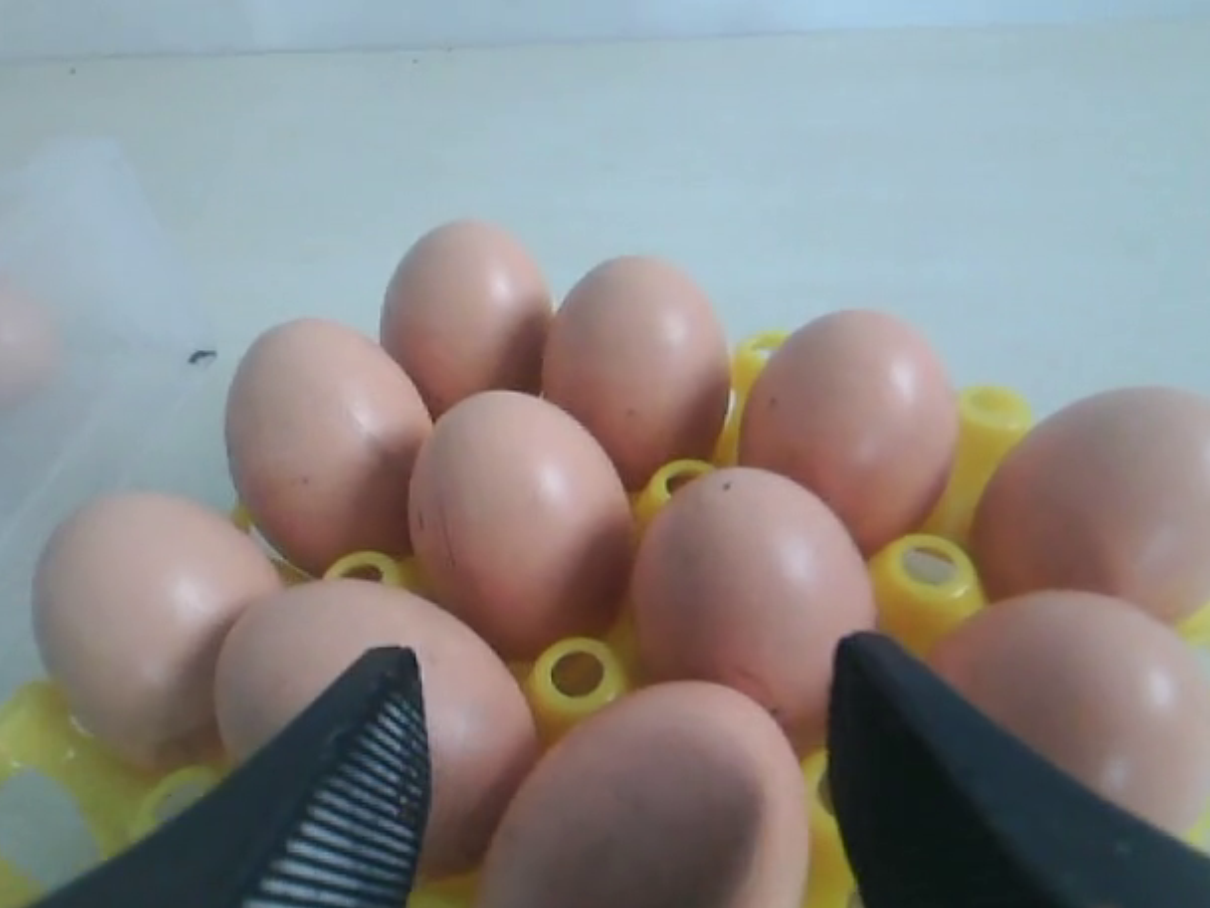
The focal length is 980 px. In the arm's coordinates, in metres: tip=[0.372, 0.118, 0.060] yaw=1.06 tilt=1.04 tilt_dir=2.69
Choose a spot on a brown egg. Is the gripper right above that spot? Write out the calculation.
Brown egg: at (649, 849)
Spot straight below the gripper: (635, 766)
Error right in the picture ≈ 0.001 m
Error up in the picture ≈ -0.011 m
Picture right, in the arm's axes = (cos(yaw), sin(yaw)) = (cos(1.06), sin(1.06)) = (0.489, 0.872)
Picture up, in the arm's axes = (-sin(yaw), cos(yaw)) = (-0.872, 0.489)
Move = error right × picture right + error up × picture up = 0.001 × (0.489, 0.872) + (-0.011) × (-0.872, 0.489) = (0.010, -0.005) m
Goal = tip + move = (0.372, 0.118) + (0.010, -0.005) = (0.382, 0.113) m
Distance to move = √(0.010² + (-0.005)²) = 0.011 m
Lined up (within 0.02 m)? 0.011 < 0.02, so yes
